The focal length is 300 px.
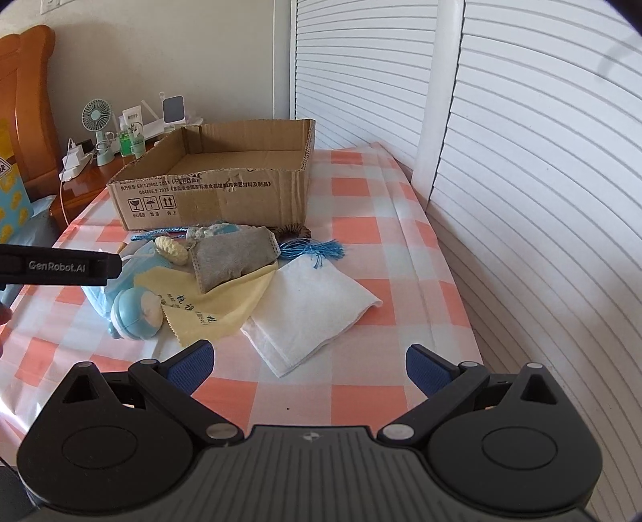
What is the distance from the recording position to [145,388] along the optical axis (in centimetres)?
7.2

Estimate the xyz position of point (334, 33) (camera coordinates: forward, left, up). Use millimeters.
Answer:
(580, -56, 617)

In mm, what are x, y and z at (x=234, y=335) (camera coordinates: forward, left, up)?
(240, 65, -50)

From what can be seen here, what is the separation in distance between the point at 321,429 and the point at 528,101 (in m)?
0.364

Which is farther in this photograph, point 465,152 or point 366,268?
point 465,152

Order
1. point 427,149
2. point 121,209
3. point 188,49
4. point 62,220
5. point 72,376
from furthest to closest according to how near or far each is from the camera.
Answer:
point 188,49 → point 62,220 → point 427,149 → point 121,209 → point 72,376

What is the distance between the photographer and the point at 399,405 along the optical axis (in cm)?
19.4

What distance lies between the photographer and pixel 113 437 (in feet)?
0.157

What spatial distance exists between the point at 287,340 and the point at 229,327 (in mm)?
50

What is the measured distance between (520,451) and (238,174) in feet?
1.026

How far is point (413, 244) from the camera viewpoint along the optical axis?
32.7cm

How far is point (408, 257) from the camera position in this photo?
0.310m

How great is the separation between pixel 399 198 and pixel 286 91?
820mm

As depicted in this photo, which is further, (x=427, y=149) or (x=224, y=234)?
(x=427, y=149)

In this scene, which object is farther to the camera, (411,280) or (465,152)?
(465,152)

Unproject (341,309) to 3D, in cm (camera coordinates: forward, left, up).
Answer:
(24.6, -2.4, -2.9)

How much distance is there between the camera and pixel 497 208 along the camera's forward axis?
322mm

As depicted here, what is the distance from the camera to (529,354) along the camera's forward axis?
12.28 inches

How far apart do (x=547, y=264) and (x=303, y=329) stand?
28.7cm

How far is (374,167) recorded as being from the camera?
48.1 cm

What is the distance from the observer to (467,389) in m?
0.075

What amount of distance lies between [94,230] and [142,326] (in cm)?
26.0

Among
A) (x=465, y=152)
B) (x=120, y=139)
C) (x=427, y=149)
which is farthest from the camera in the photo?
(x=120, y=139)
